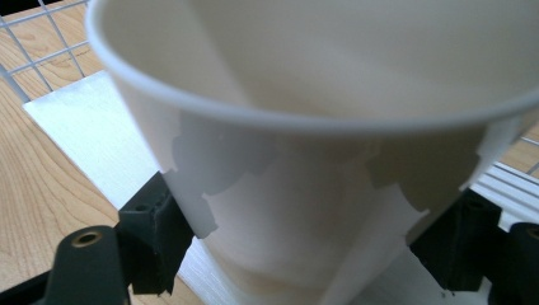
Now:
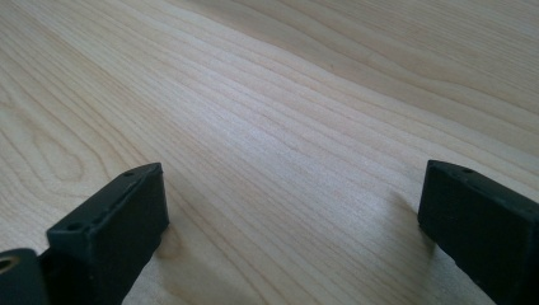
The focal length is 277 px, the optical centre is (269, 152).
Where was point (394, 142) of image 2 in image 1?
out of view
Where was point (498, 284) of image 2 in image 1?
on the gripper
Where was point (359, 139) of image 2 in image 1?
out of view
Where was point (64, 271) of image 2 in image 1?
on the gripper
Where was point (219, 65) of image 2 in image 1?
out of view
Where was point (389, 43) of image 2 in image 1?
out of view
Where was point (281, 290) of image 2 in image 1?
out of view
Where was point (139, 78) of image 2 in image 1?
out of view
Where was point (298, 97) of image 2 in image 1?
out of view
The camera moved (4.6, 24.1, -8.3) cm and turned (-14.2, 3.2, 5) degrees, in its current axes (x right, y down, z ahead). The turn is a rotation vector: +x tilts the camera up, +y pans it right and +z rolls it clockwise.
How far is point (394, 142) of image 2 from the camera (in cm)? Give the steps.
In image 1: out of view, so can't triangulate
Depth by eye ≈ 11.3 cm
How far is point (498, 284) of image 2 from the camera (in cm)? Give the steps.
In image 1: it moves with the camera, so can't triangulate
Depth by eye ≈ 6.0 cm
